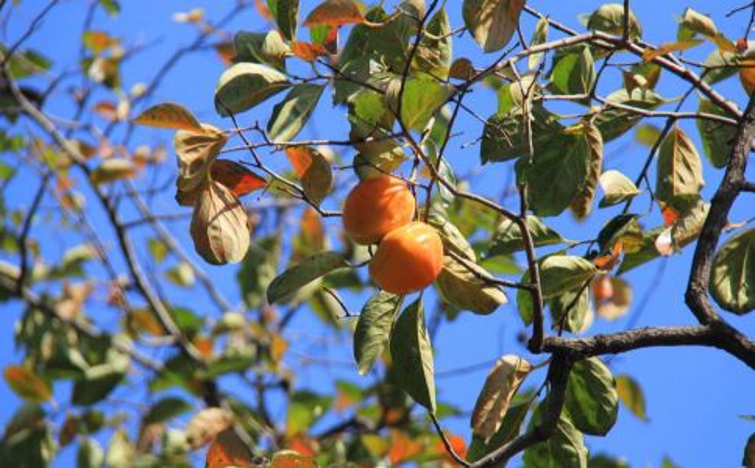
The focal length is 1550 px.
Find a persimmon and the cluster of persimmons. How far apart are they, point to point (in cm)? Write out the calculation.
Persimmon: at (407, 259), depth: about 130.5 cm
Cluster of persimmons: at (393, 234), depth: about 133.3 cm
Offset across the image: about 2.4 cm
Depth offset = 133.3 - 130.5 = 2.8 cm
Straight-line distance = sqrt(offset across the image^2 + depth offset^2) = sqrt(2.4^2 + 2.8^2) = 3.7 cm
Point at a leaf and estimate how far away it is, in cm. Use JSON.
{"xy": [414, 356], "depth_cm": 139.7}
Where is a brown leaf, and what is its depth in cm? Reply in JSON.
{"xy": [498, 395], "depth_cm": 140.9}
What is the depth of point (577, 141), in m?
1.461
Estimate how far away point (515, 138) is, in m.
1.429
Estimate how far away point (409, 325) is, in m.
1.410
